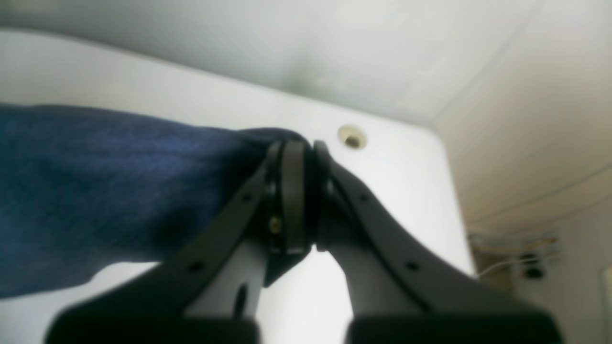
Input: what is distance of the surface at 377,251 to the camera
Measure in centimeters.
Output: The surface at 377,251 is at a depth of 6.2 centimeters.
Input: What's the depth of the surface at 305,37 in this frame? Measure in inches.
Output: The camera is separated from the surface at 305,37 by 19.9 inches.
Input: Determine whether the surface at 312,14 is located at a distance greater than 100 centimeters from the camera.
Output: No.
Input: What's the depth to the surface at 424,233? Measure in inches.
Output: The range from the camera to the surface at 424,233 is 18.2 inches.
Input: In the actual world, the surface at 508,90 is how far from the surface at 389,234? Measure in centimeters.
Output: The surface at 508,90 and the surface at 389,234 sit about 65.4 centimeters from each other.
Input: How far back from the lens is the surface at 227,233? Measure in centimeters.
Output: The z-distance from the camera to the surface at 227,233 is 6.9 centimeters.
